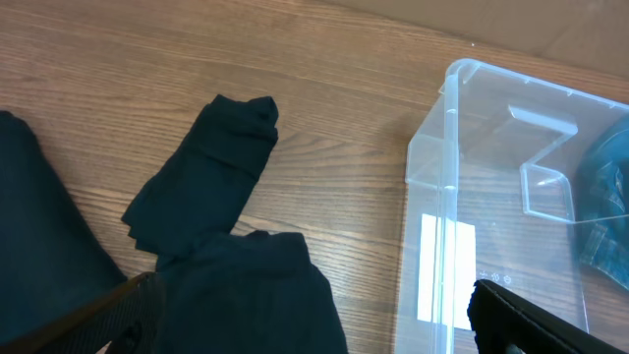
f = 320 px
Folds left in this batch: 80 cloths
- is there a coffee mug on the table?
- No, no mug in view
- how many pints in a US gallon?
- There are 8 US pints in a US gallon.
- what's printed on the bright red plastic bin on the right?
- The bin is clear, not red
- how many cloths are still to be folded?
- 80 cloths
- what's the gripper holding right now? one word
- Nothing
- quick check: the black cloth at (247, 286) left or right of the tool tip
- My answer: left.
